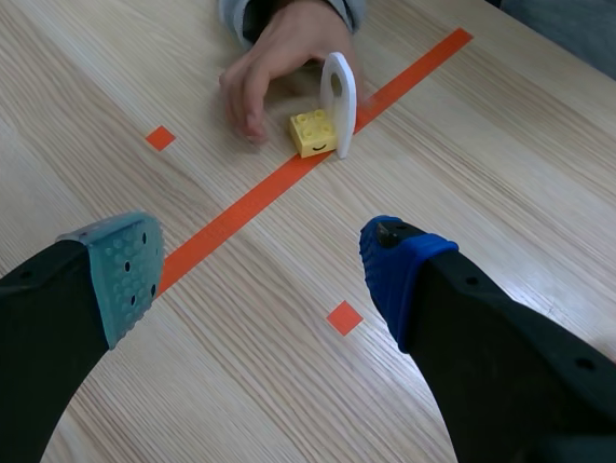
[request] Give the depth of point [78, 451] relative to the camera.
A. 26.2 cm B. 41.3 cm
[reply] A
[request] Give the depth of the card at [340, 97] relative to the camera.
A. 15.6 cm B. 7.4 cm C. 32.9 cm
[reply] C
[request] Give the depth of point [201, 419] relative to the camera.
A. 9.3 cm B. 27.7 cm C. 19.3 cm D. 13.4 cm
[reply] B
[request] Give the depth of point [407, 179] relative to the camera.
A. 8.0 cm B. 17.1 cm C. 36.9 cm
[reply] C
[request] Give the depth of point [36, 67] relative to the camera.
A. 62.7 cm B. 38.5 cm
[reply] B
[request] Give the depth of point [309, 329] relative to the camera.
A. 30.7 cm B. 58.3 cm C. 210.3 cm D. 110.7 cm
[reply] A
